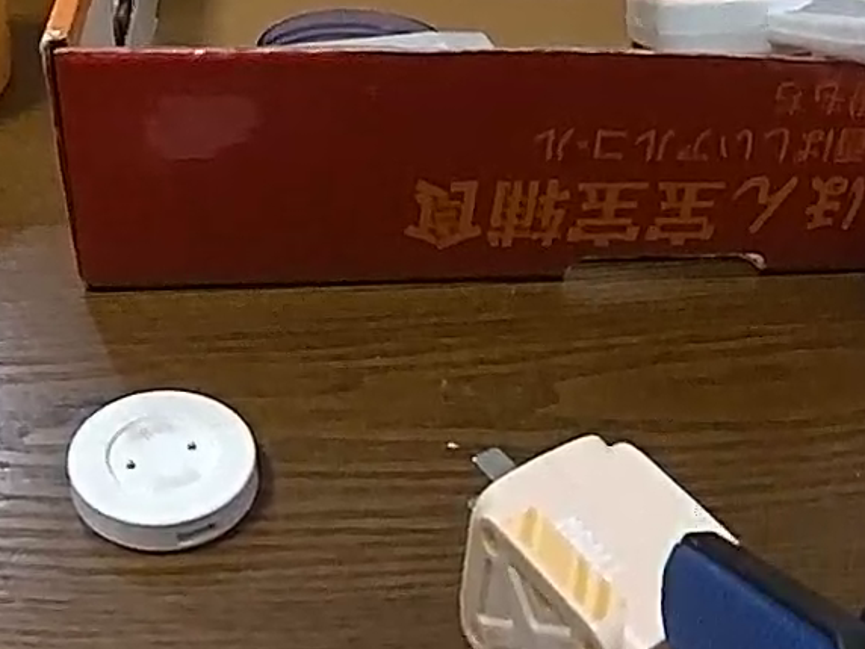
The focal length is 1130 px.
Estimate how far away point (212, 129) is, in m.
0.268
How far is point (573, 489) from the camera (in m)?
0.187
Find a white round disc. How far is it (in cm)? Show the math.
Location: (164, 468)
Edges: (67, 478), (259, 465)
Size in the image = √((259 - 67)² + (478 - 465)²) = 192 px
True size ≈ 4.0 cm
Distance from the camera = focal length · true size / size in the image = 1130 · 4.0 / 192 = 23.5 cm
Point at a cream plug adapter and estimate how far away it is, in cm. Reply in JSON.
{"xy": [576, 596], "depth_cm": 16.9}
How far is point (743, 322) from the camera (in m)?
0.290
